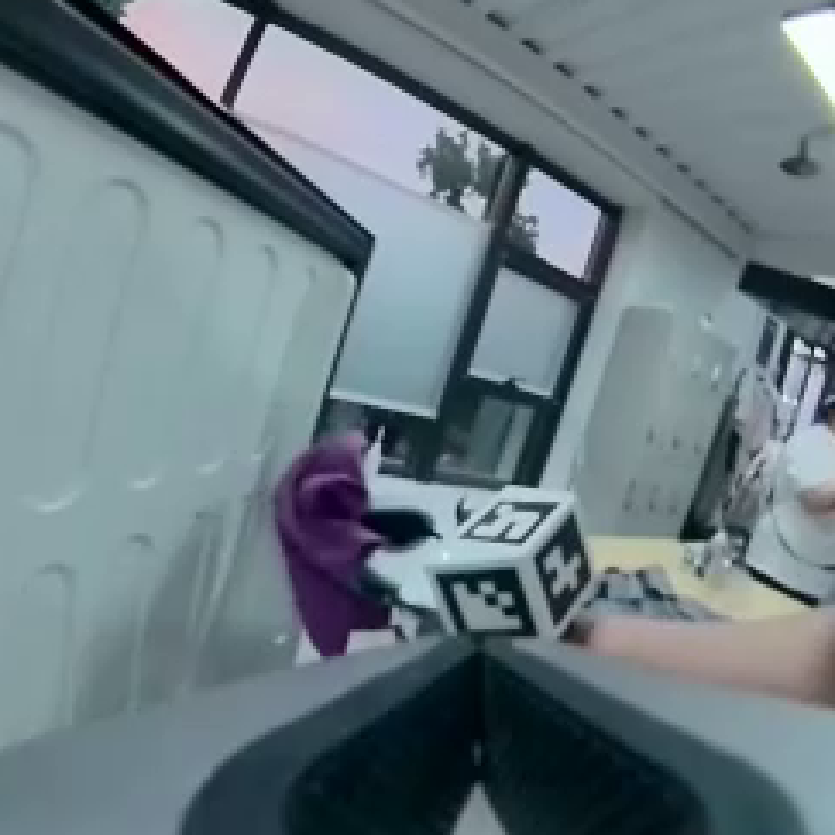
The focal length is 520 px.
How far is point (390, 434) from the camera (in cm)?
269.8
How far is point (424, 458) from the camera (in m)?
2.834
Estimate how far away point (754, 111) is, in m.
2.127
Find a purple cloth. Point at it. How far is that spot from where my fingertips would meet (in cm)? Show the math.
Where the fingertips would meet: at (493, 631), depth ~ 11.0 cm
Purple cloth: at (324, 496), depth ~ 34.5 cm
Forward = object depth - fingertip depth = 34.5 - 11.0 = 23.5 cm
Right of the fingertips ~ -9.9 cm
Down from the fingertips ~ 1.8 cm
Total distance = sqrt(forward**2 + right**2 + down**2) = sqrt(23.5**2 + (-9.9)**2 + 1.8**2) = 25.6 cm
